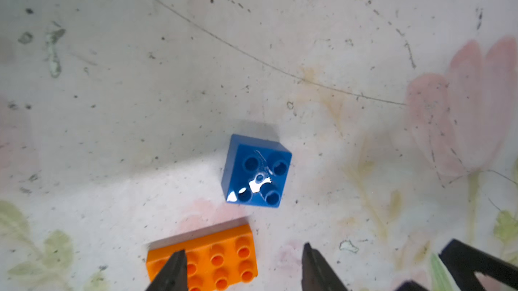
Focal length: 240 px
The orange brick at (222,265) lies roughly 6.2 centimeters from the fingertips.
From the end effector fingertips to the small blue brick at (258,159) it is 4.7 centimeters.
